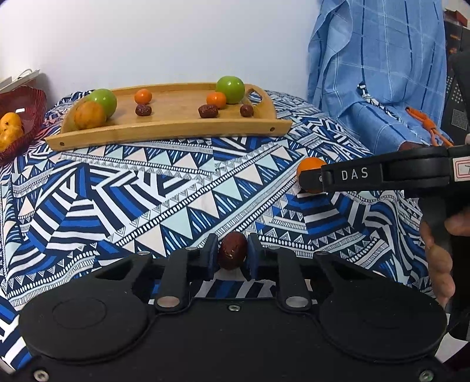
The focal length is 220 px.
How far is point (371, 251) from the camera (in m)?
0.17
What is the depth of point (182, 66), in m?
0.59
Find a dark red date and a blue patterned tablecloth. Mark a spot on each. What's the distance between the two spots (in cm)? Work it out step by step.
Dark red date: pixel (232, 250), depth ~ 13.4 cm
Blue patterned tablecloth: pixel (147, 200), depth ~ 20.4 cm
Difference in the image plane ~ 8.8 cm
Depth difference = 20.4 - 13.4 = 7.0 cm
Straight-line distance = sqrt(difference in the image plane**2 + depth difference**2) = sqrt(8.8**2 + 7.0**2) = 11.2 cm
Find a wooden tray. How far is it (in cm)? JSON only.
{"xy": [164, 134], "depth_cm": 28.1}
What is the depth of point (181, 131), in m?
0.28
